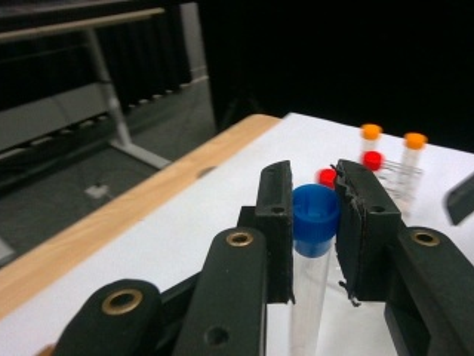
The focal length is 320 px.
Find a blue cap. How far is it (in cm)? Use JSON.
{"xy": [316, 203], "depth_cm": 9.3}
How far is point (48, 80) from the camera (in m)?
1.747
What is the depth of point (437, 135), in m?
0.975
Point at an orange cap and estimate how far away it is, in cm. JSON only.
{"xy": [415, 138], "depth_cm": 35.2}
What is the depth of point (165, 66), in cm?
240.4
